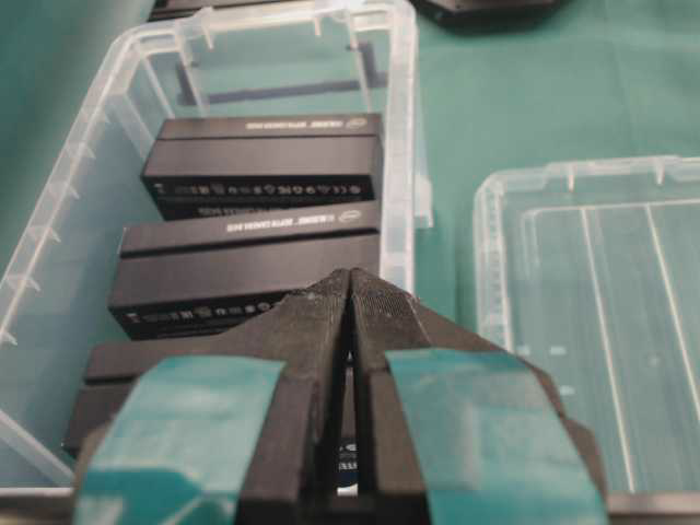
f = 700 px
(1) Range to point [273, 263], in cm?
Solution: 36.6 cm
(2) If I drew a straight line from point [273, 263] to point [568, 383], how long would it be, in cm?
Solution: 19.2 cm
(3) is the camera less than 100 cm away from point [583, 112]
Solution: Yes
